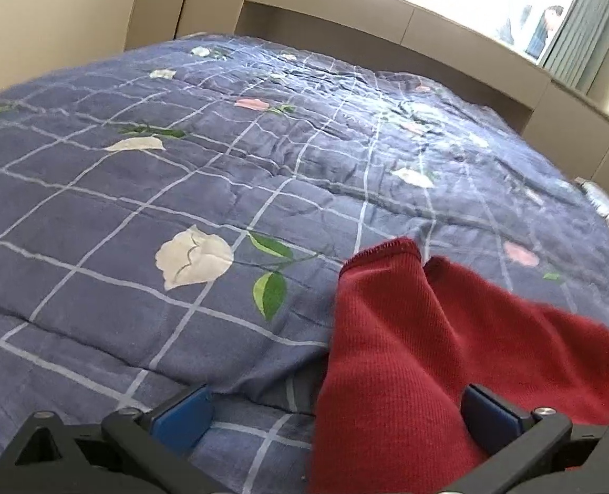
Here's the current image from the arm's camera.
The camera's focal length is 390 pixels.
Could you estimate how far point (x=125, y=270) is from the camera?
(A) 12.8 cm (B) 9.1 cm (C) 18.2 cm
C
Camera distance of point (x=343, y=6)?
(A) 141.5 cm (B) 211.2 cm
A
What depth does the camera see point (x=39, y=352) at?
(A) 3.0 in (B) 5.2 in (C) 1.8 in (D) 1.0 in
B
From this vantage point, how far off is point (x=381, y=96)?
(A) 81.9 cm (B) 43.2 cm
A
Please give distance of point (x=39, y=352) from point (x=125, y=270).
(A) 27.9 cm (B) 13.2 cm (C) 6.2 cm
C
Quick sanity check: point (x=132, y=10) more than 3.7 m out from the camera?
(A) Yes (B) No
B
